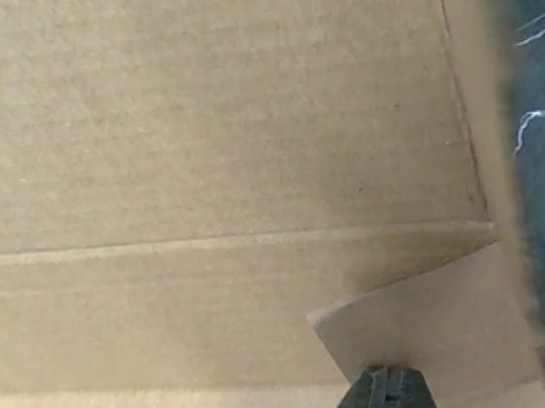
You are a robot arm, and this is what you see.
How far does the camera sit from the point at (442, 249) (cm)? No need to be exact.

Around 13 cm.

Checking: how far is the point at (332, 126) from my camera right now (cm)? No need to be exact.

The point at (332, 126) sits about 12 cm away.

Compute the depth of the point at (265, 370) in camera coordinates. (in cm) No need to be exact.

The camera is 17 cm from the point at (265, 370).

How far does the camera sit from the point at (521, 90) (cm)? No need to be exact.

Depth: 16 cm.

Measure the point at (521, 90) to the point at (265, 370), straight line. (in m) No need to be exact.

0.08 m or so.

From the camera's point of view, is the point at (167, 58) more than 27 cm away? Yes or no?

no

